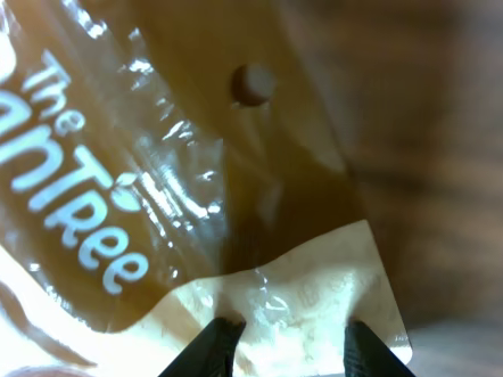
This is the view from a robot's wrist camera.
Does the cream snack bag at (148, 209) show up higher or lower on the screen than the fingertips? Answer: higher
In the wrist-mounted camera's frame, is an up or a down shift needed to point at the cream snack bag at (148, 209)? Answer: up
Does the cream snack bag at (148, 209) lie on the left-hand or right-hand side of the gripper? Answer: left
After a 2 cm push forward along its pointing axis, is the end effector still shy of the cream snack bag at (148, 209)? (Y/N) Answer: N
